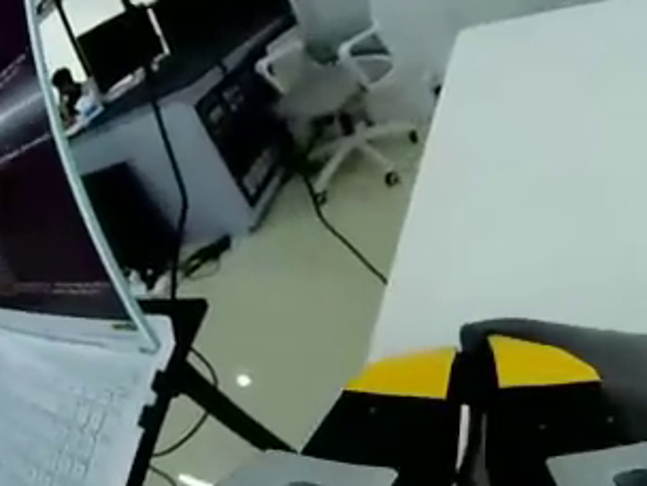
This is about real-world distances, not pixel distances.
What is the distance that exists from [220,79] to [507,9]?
5.352ft

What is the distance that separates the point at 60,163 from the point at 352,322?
133.9 cm

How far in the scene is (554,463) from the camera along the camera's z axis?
0.188 ft

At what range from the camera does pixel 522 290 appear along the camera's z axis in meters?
0.333

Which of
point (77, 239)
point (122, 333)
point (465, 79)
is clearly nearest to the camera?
point (77, 239)

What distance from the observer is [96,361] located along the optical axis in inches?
10.45

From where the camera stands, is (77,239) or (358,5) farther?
(358,5)

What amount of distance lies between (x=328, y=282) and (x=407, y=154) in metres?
0.804

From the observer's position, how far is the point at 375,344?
14.38 inches

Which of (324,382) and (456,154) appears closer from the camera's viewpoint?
(456,154)

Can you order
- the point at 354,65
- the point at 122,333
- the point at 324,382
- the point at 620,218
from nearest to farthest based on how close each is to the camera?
the point at 122,333, the point at 620,218, the point at 324,382, the point at 354,65

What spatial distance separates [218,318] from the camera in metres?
1.812

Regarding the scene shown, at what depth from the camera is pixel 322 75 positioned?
2042 mm

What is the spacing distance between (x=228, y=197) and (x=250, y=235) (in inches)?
9.10

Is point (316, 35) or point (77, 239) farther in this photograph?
point (316, 35)

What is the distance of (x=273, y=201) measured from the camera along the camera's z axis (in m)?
2.308

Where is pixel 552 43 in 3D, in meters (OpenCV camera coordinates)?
(0.382, -0.333, 0.639)

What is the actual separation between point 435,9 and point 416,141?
799mm

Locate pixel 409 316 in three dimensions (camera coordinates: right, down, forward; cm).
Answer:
(6.9, 6.3, 37.3)

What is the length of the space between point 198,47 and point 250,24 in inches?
14.85

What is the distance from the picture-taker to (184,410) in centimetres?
153.6

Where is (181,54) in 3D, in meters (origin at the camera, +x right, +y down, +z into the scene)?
(-0.968, -1.129, 2.644)

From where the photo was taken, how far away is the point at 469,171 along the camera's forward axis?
1.577ft
